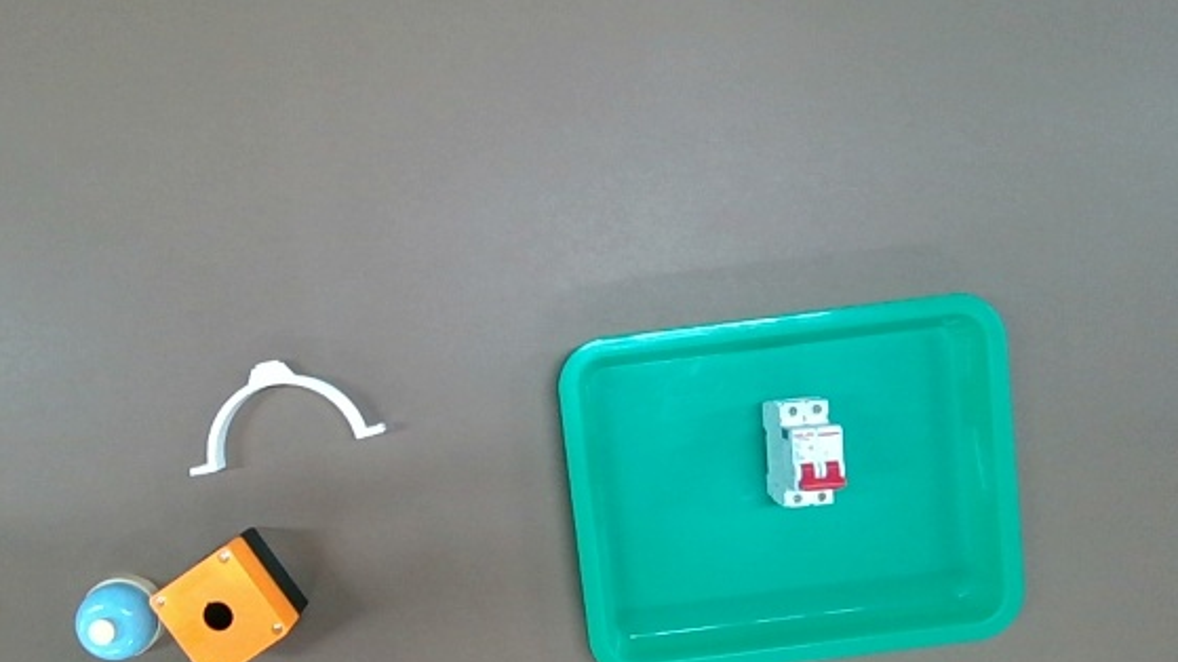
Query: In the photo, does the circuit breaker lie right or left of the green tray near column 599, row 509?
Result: right
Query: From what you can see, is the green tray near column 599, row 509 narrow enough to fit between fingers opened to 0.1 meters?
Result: no
